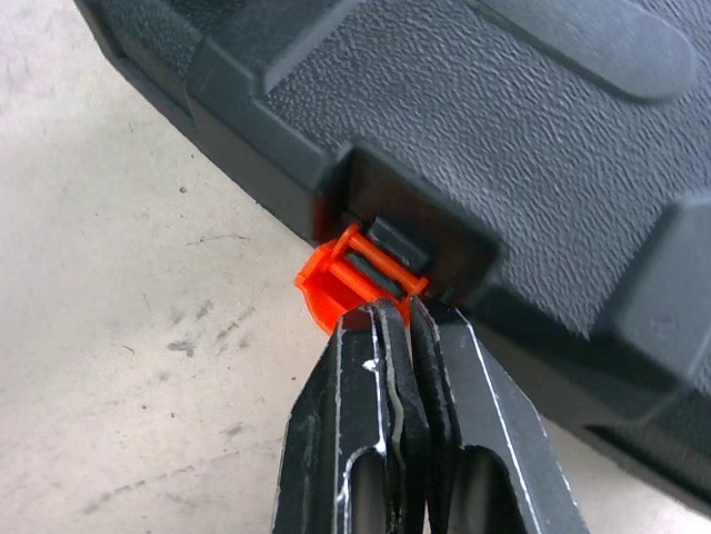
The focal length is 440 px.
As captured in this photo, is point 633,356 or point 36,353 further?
point 36,353

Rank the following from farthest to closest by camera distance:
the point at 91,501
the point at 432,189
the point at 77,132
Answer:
the point at 77,132
the point at 91,501
the point at 432,189

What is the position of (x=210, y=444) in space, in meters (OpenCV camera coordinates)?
(-0.044, 0.054, 0.137)

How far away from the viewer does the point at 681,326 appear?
8.0 centimetres

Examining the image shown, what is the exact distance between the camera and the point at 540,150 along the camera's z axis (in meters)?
0.09

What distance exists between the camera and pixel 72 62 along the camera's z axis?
165 millimetres

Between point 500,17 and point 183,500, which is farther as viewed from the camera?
point 183,500

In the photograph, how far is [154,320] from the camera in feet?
0.47

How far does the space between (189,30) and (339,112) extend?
0.04m

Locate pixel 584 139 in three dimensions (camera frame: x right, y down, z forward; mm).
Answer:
(47, -27, 89)

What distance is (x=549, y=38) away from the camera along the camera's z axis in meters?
0.09

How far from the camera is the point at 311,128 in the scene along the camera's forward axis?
0.09 meters

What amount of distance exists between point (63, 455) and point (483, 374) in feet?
0.45

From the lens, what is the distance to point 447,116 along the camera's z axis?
90 millimetres

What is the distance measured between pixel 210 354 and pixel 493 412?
0.345ft

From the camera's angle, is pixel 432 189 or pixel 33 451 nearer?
pixel 432 189

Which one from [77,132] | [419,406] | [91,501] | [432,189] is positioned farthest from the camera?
[77,132]

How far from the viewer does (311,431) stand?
60mm

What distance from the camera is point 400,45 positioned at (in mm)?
94

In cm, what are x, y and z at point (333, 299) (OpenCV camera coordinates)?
(-0.4, 0.7, 10.8)

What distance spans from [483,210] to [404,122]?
0.02m

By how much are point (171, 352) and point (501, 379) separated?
0.366 ft

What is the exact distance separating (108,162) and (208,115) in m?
0.08
